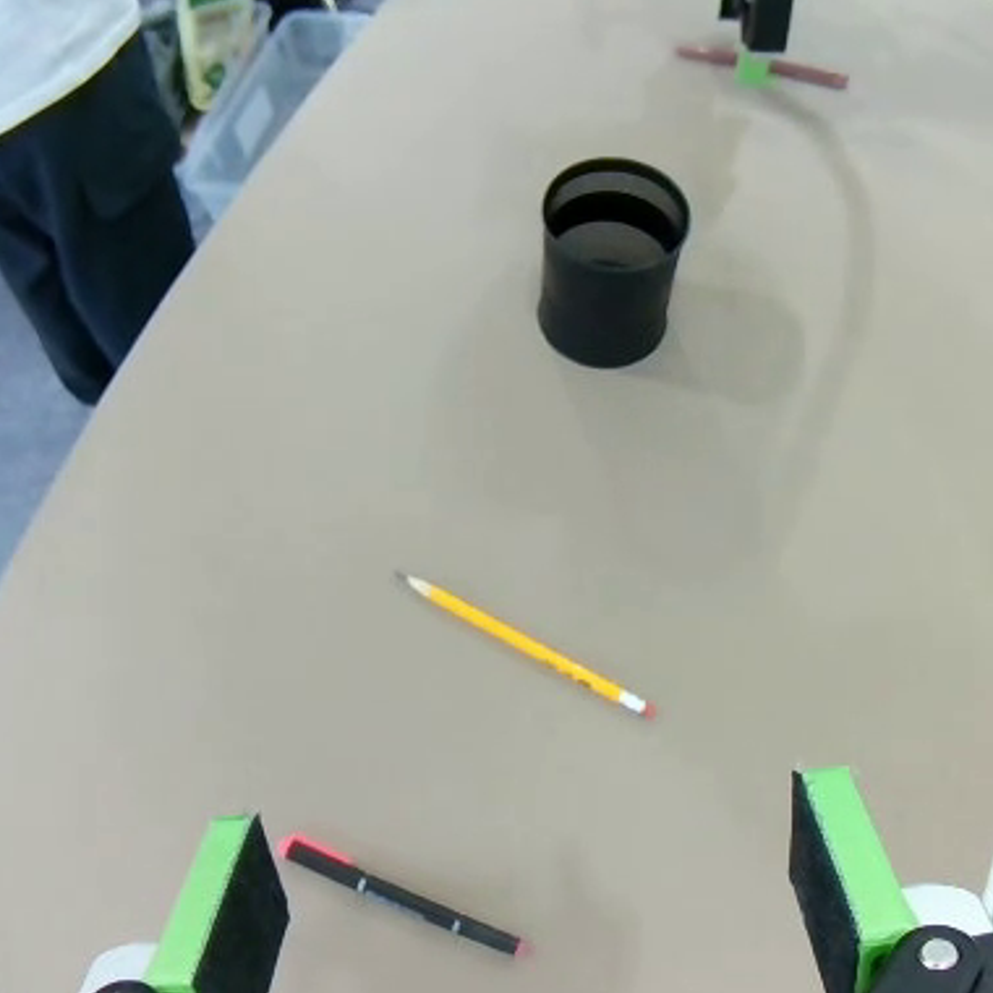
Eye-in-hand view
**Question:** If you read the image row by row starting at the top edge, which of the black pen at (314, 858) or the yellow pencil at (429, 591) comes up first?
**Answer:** the yellow pencil

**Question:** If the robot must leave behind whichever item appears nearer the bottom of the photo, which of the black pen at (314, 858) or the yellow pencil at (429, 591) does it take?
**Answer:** the yellow pencil

